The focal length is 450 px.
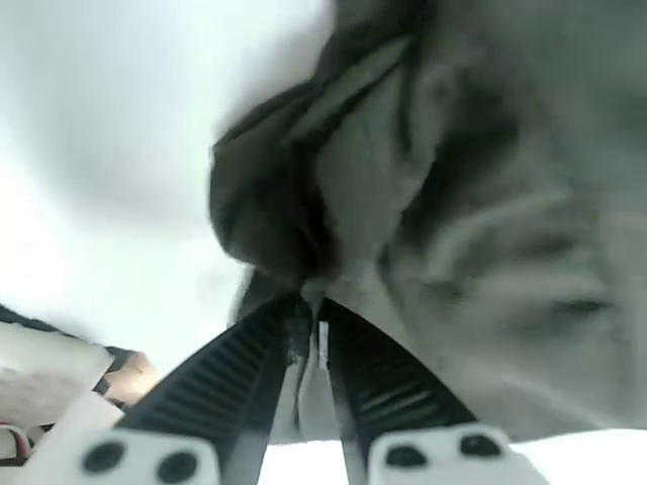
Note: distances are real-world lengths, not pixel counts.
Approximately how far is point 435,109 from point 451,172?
17mm

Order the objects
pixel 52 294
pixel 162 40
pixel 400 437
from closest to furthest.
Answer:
pixel 400 437
pixel 162 40
pixel 52 294

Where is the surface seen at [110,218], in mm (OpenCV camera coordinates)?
(-66, -7, 136)

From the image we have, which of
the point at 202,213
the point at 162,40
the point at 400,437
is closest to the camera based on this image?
the point at 400,437

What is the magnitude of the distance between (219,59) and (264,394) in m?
0.078

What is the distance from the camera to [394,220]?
126 mm

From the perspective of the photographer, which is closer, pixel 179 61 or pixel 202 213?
pixel 179 61

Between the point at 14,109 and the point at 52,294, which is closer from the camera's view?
the point at 14,109

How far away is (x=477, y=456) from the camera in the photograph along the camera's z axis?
2.86 inches

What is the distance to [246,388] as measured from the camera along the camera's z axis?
9.3cm

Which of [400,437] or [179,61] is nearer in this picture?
[400,437]

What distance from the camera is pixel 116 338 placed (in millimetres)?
160

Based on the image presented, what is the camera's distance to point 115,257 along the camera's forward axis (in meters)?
0.143

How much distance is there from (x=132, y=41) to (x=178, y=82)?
0.013 metres

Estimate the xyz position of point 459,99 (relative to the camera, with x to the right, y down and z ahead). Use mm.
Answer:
(30, -35, 110)

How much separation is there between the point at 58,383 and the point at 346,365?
0.114 m

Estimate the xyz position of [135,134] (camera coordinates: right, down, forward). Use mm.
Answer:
(-53, -29, 121)

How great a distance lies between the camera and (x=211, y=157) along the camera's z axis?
122mm

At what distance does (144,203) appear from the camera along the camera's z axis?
13.2 cm

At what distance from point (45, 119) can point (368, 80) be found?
87 millimetres

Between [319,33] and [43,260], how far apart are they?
11.3 centimetres

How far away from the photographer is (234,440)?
0.079 m

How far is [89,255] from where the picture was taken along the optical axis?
0.144 metres
